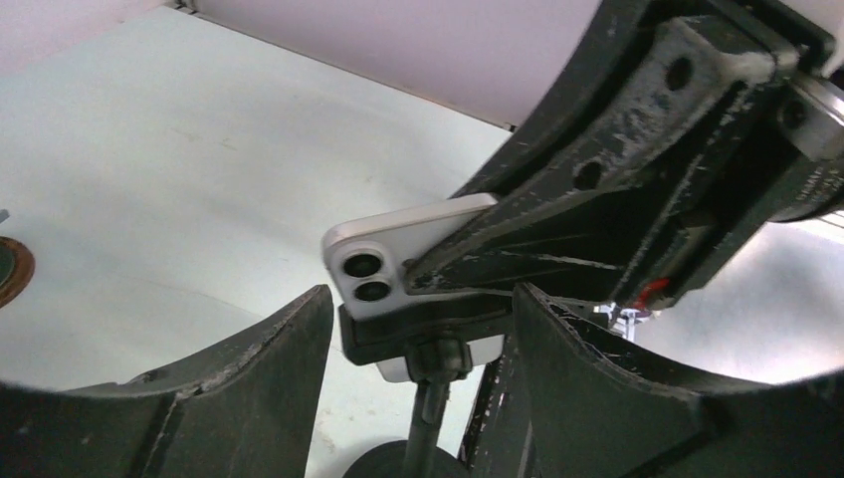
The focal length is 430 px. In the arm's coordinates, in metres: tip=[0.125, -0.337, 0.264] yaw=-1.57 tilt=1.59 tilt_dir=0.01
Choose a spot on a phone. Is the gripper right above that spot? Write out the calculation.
Phone: pixel (373, 244)
Where the gripper would land: (403, 344)
Offset right in the picture ~ -0.017 m
Offset up in the picture ~ 0.010 m
Picture right, in the arm's axes = (cos(yaw), sin(yaw)) = (cos(-1.57), sin(-1.57)) = (0.001, -1.000)
Picture up, in the arm's axes = (-sin(yaw), cos(yaw)) = (1.000, 0.001)
Move = offset right * picture right + offset up * picture up = -0.017 * (0.001, -1.000) + 0.010 * (1.000, 0.001) = (0.010, 0.017) m
Target = tip + move = (0.125, -0.337) + (0.010, 0.017) = (0.135, -0.320) m
Length of the move = sqrt(0.010**2 + 0.017**2) = 0.01972 m
Lined up (within 0.02 m)? 0.01972 < 0.02, so yes
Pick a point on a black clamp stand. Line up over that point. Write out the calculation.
Black clamp stand: pixel (426, 333)
Where the gripper would land: (403, 344)
Offset right in the picture ~ 0.009 m
Offset up in the picture ~ 0.004 m
Picture right, in the arm's axes = (cos(yaw), sin(yaw)) = (cos(-1.57), sin(-1.57)) = (0.001, -1.000)
Picture up, in the arm's axes = (-sin(yaw), cos(yaw)) = (1.000, 0.001)
Move = offset right * picture right + offset up * picture up = 0.009 * (0.001, -1.000) + 0.004 * (1.000, 0.001) = (0.004, -0.009) m
Target = tip + move = (0.125, -0.337) + (0.004, -0.009) = (0.129, -0.346) m
Length of the move = sqrt(0.004**2 + (-0.009)**2) = 0.010 m
Lined up before the move (within 0.02 m)? 0.010 < 0.02, so yes
